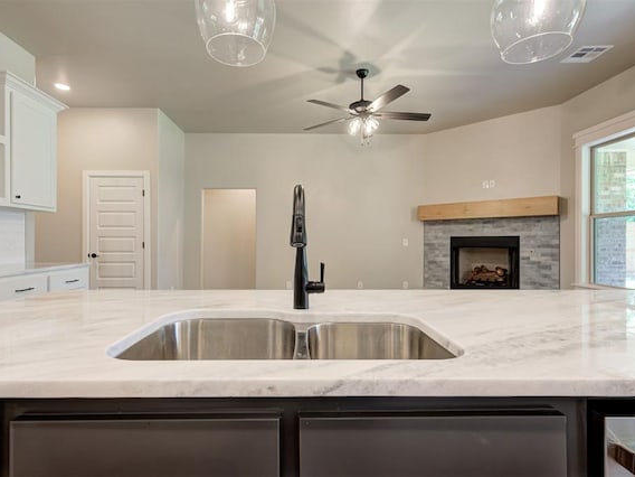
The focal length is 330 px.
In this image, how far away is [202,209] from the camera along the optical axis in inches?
220

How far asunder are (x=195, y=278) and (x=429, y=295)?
4.85 m

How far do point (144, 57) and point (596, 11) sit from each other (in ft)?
12.4

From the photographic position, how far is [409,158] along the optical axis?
18.7 feet

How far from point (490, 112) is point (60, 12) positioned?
4899mm

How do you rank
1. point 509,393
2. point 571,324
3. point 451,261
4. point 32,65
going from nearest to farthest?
1. point 509,393
2. point 571,324
3. point 32,65
4. point 451,261

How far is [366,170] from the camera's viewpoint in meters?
5.71

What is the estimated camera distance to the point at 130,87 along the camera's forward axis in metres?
3.73

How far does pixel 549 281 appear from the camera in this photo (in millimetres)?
4554

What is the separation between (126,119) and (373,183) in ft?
12.4

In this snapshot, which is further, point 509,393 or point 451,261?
point 451,261

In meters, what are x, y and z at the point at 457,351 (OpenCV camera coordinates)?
(0.30, 0.25, 0.75)

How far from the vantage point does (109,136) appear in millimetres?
4278

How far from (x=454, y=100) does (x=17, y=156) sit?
4.59 meters

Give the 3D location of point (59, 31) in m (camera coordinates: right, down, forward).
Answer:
(-2.17, -1.74, 2.72)

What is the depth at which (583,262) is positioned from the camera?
4123 millimetres

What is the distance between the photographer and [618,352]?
2.35 feet

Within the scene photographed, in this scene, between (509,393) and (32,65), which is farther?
(32,65)

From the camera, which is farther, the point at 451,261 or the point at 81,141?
the point at 451,261

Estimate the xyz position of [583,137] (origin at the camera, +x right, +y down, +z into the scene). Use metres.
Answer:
(3.10, -1.18, 4.08)

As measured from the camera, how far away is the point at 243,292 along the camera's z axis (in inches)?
59.2

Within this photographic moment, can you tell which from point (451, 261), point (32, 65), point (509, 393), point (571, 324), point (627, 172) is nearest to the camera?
point (509, 393)

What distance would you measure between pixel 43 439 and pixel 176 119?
5008 millimetres
